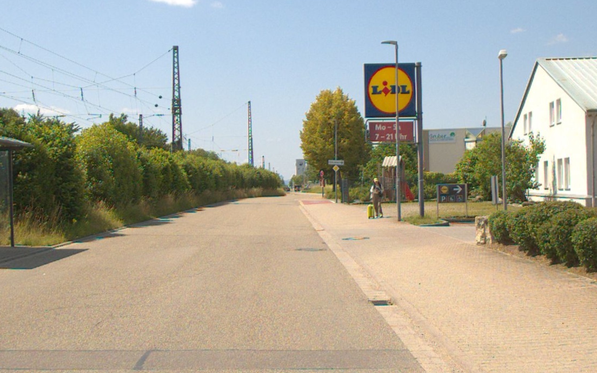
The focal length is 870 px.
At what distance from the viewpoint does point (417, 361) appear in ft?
26.5

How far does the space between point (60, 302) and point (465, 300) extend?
18.2 ft

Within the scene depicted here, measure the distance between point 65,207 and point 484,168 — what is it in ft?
81.7

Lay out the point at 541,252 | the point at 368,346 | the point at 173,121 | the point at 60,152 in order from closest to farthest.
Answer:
the point at 368,346 → the point at 541,252 → the point at 60,152 → the point at 173,121

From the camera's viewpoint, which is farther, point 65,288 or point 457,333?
point 65,288

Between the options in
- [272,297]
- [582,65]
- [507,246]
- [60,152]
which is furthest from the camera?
[582,65]

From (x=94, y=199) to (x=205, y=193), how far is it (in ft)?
117

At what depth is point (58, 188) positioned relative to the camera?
83.7 feet

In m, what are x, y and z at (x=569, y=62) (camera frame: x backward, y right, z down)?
(-45.69, 14.16, -6.17)

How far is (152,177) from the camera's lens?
141 ft

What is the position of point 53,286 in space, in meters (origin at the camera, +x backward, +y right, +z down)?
(-14.05, -3.95, 1.54)

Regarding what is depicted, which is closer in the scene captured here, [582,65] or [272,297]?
[272,297]

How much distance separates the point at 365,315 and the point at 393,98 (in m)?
22.9

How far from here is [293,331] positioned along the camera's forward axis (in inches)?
382

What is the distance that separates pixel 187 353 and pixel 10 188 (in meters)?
16.5

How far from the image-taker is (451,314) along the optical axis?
34.9 ft

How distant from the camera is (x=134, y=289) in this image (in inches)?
539

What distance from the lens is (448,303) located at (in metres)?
11.5

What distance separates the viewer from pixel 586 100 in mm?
37585

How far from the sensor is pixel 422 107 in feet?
109

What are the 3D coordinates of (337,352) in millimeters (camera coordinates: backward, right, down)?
(-8582, 377, 1555)

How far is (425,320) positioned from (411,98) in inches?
926

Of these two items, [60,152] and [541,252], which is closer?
[541,252]
